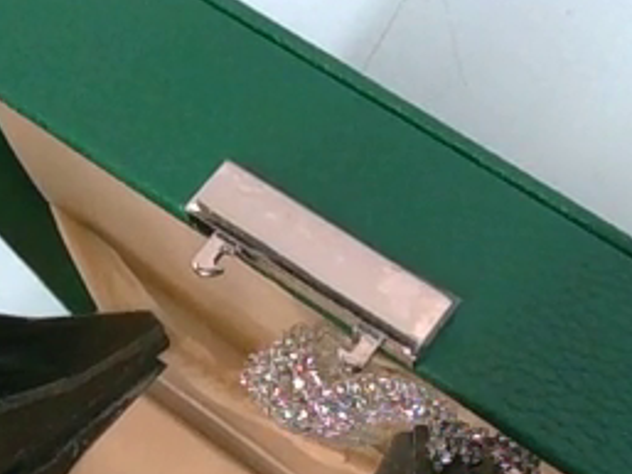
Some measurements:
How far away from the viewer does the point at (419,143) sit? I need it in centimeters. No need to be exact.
12 cm
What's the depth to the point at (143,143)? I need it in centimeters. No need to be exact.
12 cm
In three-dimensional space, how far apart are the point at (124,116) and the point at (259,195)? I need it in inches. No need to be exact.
1 in
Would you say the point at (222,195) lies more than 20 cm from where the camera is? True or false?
False
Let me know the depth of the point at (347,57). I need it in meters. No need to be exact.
0.37 m
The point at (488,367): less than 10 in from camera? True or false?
True
